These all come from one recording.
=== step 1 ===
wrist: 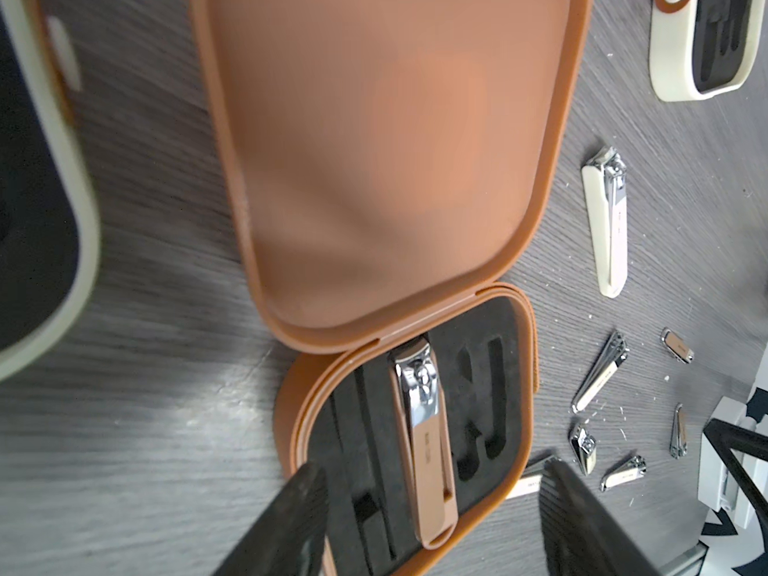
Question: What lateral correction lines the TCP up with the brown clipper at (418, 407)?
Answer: Left 0.002 m.

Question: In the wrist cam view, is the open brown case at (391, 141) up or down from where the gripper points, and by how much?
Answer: Up 0.070 m.

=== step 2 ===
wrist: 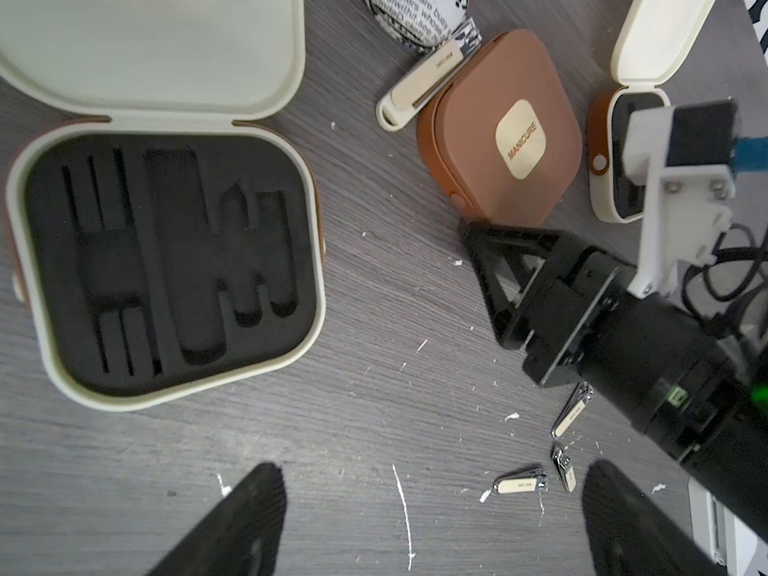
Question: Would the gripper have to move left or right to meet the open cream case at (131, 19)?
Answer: Left.

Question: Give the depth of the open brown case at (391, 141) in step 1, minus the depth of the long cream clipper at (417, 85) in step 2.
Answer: -0.129 m.

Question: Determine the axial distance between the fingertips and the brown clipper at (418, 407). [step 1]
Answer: 0.038 m.

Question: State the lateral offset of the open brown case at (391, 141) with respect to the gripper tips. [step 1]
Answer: Left 0.008 m.

